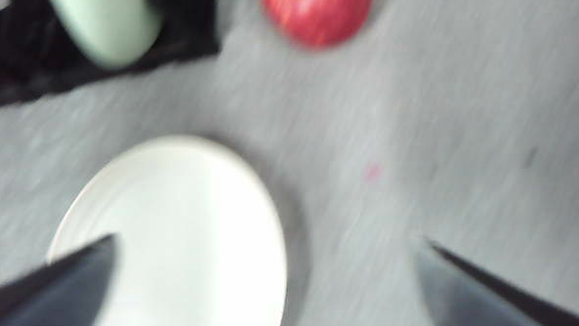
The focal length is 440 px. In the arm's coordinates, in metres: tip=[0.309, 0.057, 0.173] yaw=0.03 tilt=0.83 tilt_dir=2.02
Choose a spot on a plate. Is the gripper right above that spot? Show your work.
Plate: at (189, 317)
Spot straight below the gripper: (376, 289)
Error right in the image ≈ -0.134 m
Error up in the image ≈ -0.016 m
Image right, in the arm's axes = (cos(yaw), sin(yaw)) = (cos(0.03), sin(0.03)) = (1.000, 0.030)
Image up, in the arm's axes = (-sin(yaw), cos(yaw)) = (-0.030, 1.000)
Move = error right * image right + error up * image up = -0.134 * (1.000, 0.030) + (-0.016) * (-0.030, 1.000) = (-0.134, -0.020) m
New position = tip + move = (0.309, 0.057) + (-0.134, -0.020) = (0.175, 0.037) m
Distance to move = sqrt((-0.134)^2 + (-0.020)^2) = 0.135 m
Lined up (within 0.02 m)? 0.135 >= 0.02, so no
